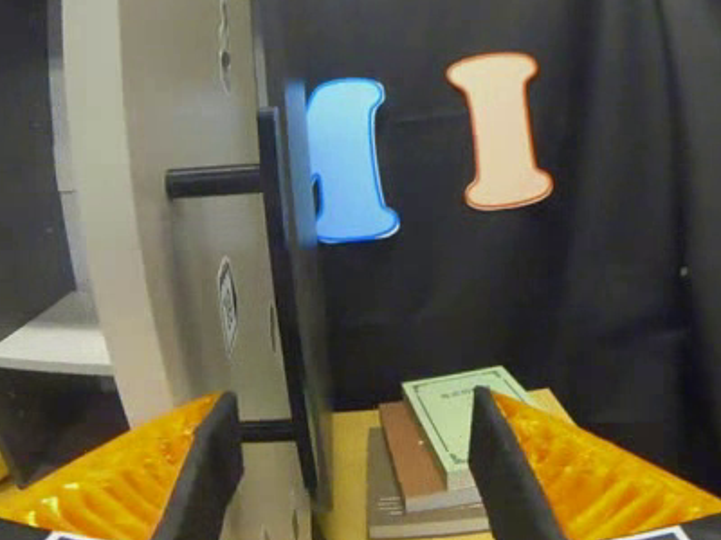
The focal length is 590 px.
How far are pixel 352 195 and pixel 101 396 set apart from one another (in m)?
0.54

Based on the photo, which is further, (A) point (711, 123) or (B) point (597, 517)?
(A) point (711, 123)

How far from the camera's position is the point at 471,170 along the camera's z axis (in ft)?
3.10

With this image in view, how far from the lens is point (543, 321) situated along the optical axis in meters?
1.02

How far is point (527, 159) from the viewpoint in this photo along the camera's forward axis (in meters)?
0.94

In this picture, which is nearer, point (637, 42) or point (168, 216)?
point (168, 216)

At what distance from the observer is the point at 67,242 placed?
0.76 m

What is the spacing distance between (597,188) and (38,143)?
0.88 meters

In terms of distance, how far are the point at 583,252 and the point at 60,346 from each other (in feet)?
2.72

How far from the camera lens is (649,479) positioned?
10.2 cm

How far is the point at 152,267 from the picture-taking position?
13.2 cm

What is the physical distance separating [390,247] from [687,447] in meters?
0.75

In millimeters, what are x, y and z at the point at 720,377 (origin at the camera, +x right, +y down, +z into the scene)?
(627, 247, 870)

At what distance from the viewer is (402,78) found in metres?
0.90

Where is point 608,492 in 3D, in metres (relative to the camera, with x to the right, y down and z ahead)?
(0.048, 0.053, 0.100)

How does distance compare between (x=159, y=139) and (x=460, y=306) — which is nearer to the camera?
(x=159, y=139)

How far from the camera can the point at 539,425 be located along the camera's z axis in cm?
13.1

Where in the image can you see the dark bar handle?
[226, 184]
